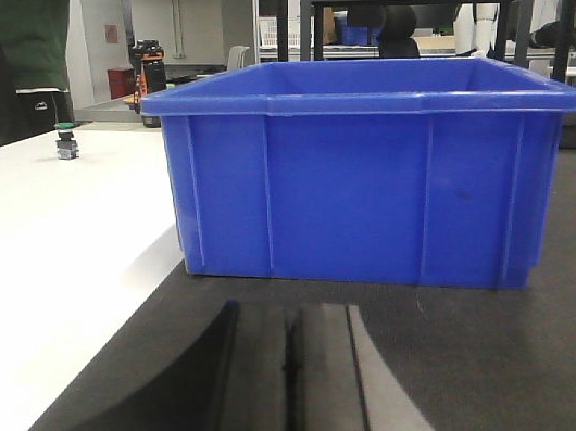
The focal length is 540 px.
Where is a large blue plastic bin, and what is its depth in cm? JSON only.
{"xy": [367, 172], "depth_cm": 44.3}
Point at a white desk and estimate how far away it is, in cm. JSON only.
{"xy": [42, 248], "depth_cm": 63.9}
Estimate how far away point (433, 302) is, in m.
0.456
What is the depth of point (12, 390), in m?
0.379
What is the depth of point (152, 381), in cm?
9.1
